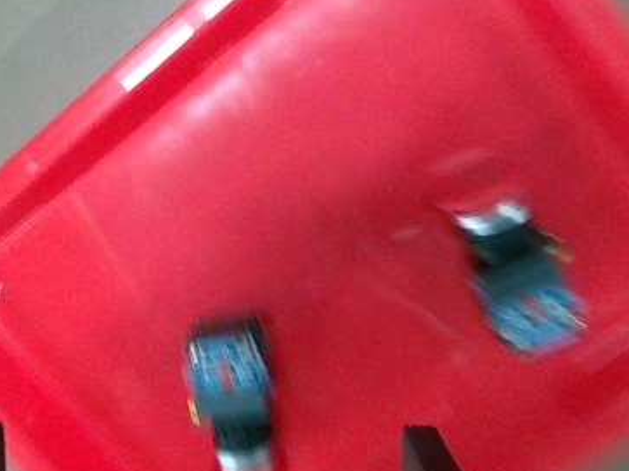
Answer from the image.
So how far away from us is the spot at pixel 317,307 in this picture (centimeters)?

The camera sees the spot at pixel 317,307 at a depth of 32.6cm.

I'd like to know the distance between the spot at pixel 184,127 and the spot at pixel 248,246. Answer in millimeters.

In the real scene, the spot at pixel 184,127 and the spot at pixel 248,246 are separated by 64mm, point to point.

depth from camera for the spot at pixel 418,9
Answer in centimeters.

The estimated depth of the spot at pixel 418,9 from the camera is 28.9cm.

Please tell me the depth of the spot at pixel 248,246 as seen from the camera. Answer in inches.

The z-distance from the camera to the spot at pixel 248,246 is 12.5in.

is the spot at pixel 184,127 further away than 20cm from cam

Yes

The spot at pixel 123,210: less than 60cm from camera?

Yes

